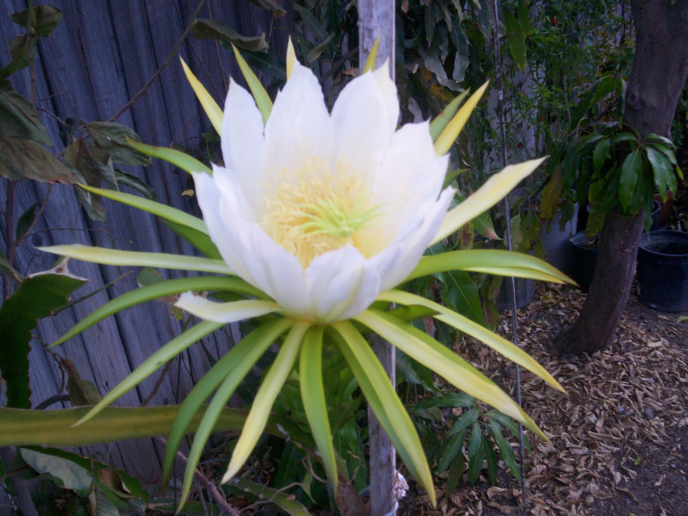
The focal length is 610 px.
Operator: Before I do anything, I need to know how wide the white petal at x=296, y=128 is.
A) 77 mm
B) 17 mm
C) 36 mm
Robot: C
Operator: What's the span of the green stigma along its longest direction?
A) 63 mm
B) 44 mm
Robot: B
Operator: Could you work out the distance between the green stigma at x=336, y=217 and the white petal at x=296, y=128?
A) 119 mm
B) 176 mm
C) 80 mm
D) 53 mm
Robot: D
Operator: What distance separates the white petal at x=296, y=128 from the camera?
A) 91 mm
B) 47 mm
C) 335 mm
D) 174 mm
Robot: C
